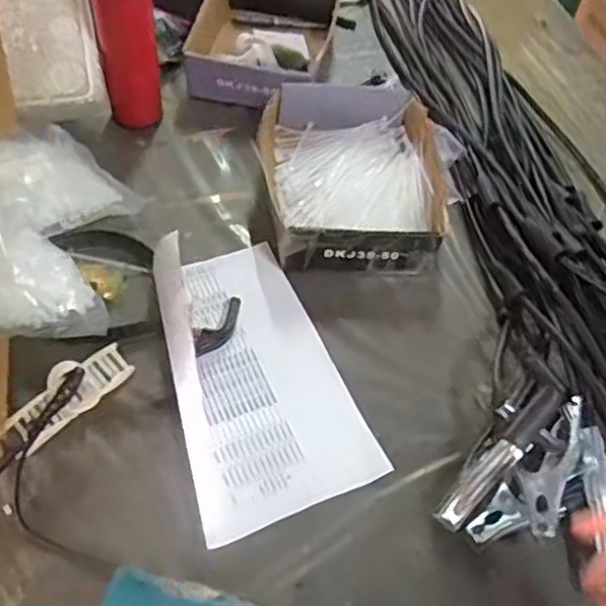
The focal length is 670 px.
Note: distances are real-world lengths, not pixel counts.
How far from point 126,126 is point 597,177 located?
24.15 inches

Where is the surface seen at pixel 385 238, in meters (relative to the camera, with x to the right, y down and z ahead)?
(0.086, -0.068, 0.700)

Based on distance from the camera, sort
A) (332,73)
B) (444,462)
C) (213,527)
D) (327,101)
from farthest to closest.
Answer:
(332,73) > (327,101) > (444,462) > (213,527)

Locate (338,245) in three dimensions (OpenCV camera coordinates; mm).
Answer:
(37, -61, 699)

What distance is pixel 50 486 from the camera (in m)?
0.570

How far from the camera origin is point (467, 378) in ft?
2.181

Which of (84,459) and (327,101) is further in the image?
(327,101)

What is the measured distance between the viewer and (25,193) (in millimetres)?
673

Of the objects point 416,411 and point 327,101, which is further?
point 327,101

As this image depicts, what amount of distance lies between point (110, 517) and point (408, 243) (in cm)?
39.2

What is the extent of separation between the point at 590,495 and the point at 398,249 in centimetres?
30.1

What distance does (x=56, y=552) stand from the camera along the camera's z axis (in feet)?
1.761

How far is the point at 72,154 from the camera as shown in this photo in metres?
0.750

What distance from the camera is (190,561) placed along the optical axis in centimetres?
53.5

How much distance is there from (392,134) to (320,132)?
91 millimetres

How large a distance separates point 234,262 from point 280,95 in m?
0.230

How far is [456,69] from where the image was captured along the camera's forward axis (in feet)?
3.162

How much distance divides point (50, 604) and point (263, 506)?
178 millimetres

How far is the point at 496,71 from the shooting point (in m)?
0.940

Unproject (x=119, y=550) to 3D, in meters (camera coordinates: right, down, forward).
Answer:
(-0.147, 0.199, 0.537)

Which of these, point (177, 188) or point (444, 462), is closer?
point (444, 462)

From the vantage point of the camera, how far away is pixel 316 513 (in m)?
0.567

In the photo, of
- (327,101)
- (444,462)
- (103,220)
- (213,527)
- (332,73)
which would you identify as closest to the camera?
(213,527)
